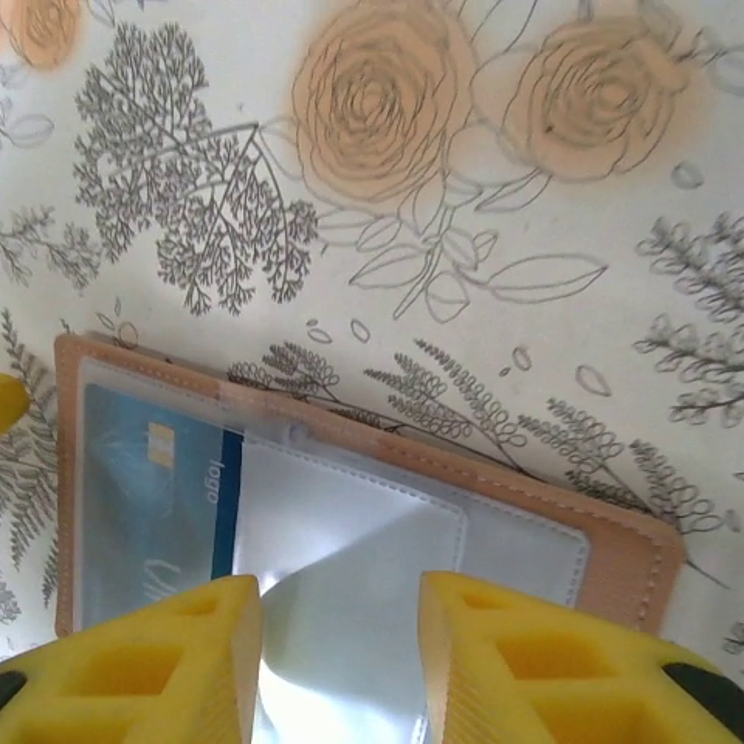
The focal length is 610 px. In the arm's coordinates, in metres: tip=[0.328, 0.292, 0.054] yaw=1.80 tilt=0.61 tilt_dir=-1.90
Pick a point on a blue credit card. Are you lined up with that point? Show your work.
Blue credit card: at (158, 499)
Where the gripper would land if lowered straight down: (433, 519)
Offset right in the picture ≈ -0.077 m
Offset up in the picture ≈ -0.007 m, after correcting for the viewing angle (in raw pixels, the point is above the landing spot)
Picture right, in the arm's axes = (cos(yaw), sin(yaw)) = (cos(1.80), sin(1.80)) = (-0.227, 0.974)
Picture up, in the arm's axes = (-sin(yaw), cos(yaw)) = (-0.974, -0.227)
Move = offset right × picture right + offset up × picture up = -0.077 × (-0.227, 0.974) + (-0.007) × (-0.974, -0.227) = (0.024, -0.073) m
Target = tip + move = (0.328, 0.292) + (0.024, -0.073) = (0.352, 0.219) m
Distance to move = √(0.024² + (-0.073)²) = 0.077 m
Lined up (within 0.02 m)? 0.077 ≥ 0.02, so no
